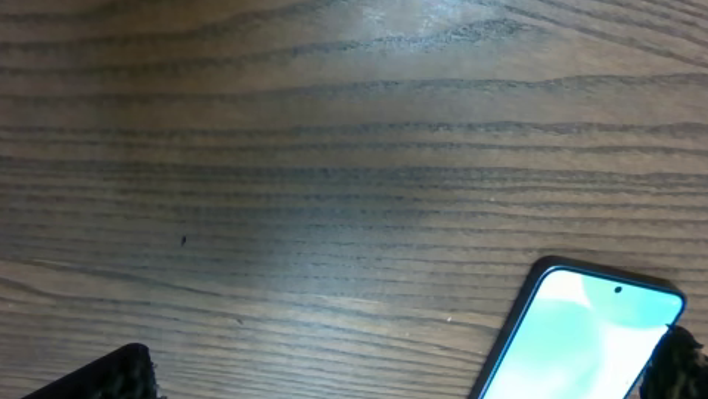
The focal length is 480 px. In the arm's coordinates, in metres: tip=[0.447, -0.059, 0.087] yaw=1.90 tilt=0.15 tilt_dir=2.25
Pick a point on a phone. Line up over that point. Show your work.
Phone: at (595, 312)
Spot straight below the gripper: (349, 194)
Offset right in the image ~ 0.106 m
Offset up in the image ~ -0.057 m
Image right, in the arm's axes = (cos(yaw), sin(yaw)) = (cos(1.90), sin(1.90)) = (-0.323, 0.946)
Image up, in the arm's axes = (-sin(yaw), cos(yaw)) = (-0.946, -0.323)
Move = offset right * image right + offset up * image up = 0.106 * (-0.323, 0.946) + (-0.057) * (-0.946, -0.323) = (0.020, 0.119) m
Goal = tip + move = (0.447, -0.059) + (0.020, 0.119) = (0.467, 0.060) m
Distance to move = sqrt(0.020**2 + 0.119**2) = 0.121 m
Lined up to begin with (within 0.02 m)? 0.121 >= 0.02, so no
